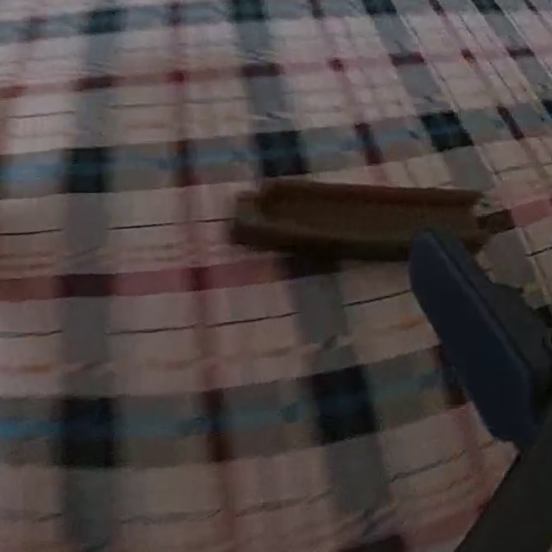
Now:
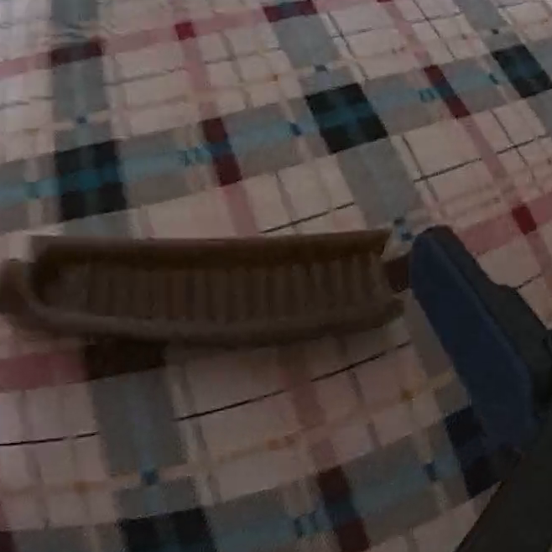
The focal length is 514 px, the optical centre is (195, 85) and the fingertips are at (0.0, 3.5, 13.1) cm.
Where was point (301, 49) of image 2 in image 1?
[415, 85]
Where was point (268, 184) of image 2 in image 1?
[399, 166]
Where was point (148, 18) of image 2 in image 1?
[310, 54]
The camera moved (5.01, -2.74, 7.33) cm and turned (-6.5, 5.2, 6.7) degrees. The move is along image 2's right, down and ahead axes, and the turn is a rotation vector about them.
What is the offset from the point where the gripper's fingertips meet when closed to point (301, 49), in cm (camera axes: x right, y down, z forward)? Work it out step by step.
Same point in image 1: (415, 85)
Lens distortion: too large to triangulate
Depth by eye ≈ 18.2 cm
Right of the camera = (x − centre x) × depth ÷ focal length = (301 − 195) × 18.2 ÷ 514 = 3.8 cm
Down from the camera = (y − centre y) × depth ÷ focal length = (49 − 85) × 18.2 ÷ 514 = -1.3 cm
Offset = (right, down, depth) − fingertips = (3.8, -1.3, 18.2) − (0.0, 3.5, 13.1) = (3.8, -4.8, 5.1) cm
Would the fingertips close on that exact spot? no
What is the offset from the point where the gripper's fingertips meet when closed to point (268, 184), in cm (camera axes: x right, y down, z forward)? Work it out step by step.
Same point in image 1: (399, 166)
Lens distortion: large, but it mostly cancels out here
Corrected for the turn = (399, 166) rotated by (6.5, -5.2, -6.7) degrees = (350, 85)
Parallax in y = 85 − 184 = -99 px
Pixels from centre = 85 − 85 = 0 px
Depth = (focal length × move down − pixels from centre × move ahead) ÷ parallax = (514 × (-2.74) − 0 × 7.33) ÷ (-99) = (-1408.36 − 0) ÷ (-99) = -1408.36 ÷ (-99) = 14.2 cm
Right of the camera = (x − centre x) × depth ÷ focal length = (268 − 195) × 14.2 ÷ 514 = 2.0 cm
Down from the camera = (y − centre y) × depth ÷ focal length = (184 − 85) × 14.2 ÷ 514 = 2.7 cm
Offset = (right, down, depth) − fingertips = (2.0, 2.7, 14.2) − (0.0, 3.5, 13.1) = (2.0, -0.8, 1.1) cm
Would the fingertips close on that exact spot? maybe
